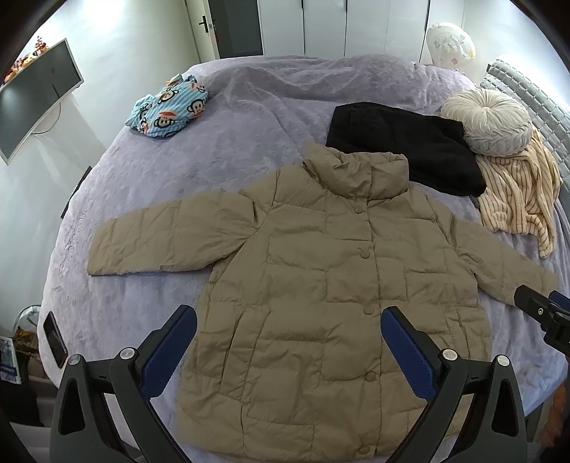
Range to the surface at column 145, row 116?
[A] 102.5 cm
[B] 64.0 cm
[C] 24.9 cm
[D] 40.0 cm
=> B
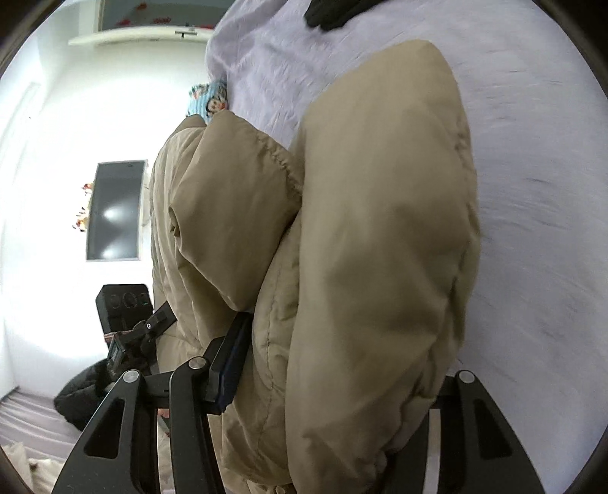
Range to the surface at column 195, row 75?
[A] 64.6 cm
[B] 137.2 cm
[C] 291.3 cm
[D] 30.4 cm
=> B
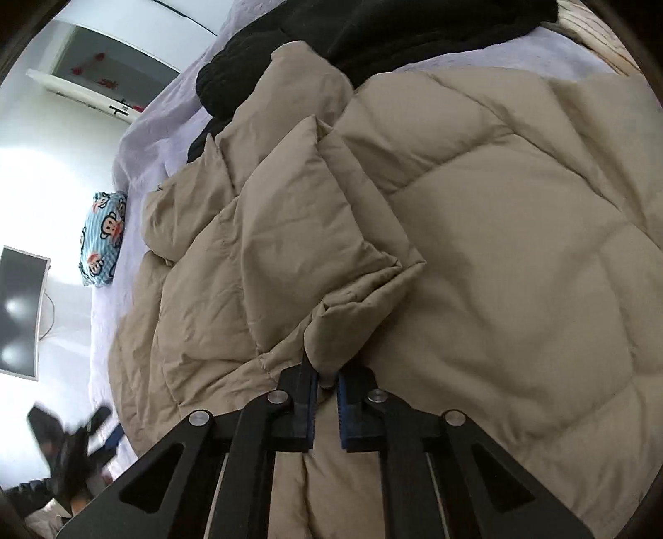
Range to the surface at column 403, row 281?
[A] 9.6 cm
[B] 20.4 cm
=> A
